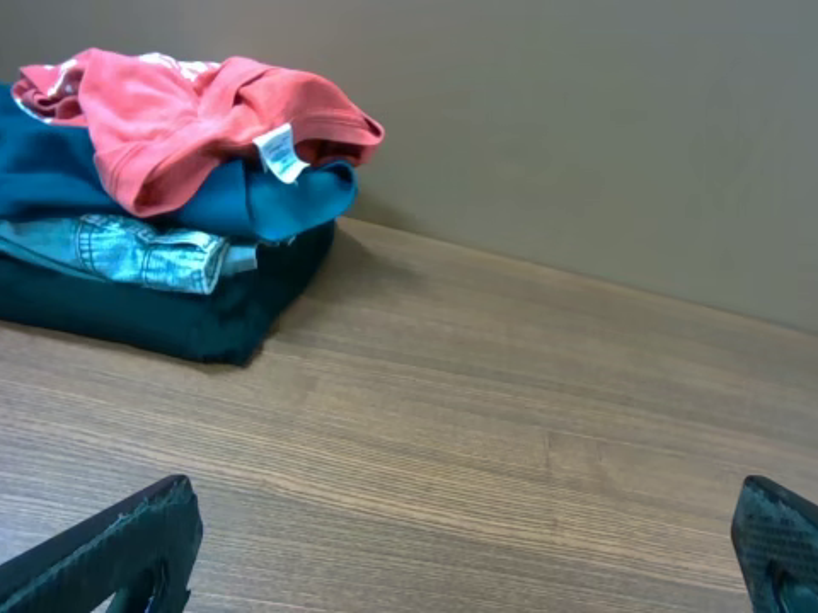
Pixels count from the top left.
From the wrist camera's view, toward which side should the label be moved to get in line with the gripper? Right.
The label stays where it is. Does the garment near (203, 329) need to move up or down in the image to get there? Up.
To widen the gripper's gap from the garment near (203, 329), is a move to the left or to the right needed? Right.
